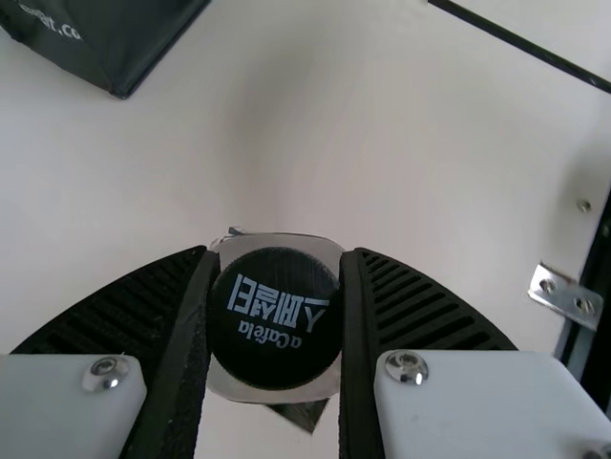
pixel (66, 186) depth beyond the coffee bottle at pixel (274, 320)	22.9 centimetres.
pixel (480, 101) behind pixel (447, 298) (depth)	29.8 centimetres.
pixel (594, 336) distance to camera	34.1 centimetres.
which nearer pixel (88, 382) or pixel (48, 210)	Pixel (88, 382).
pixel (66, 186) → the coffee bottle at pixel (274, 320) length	31.4 centimetres.
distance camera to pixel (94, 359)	6.9 centimetres.
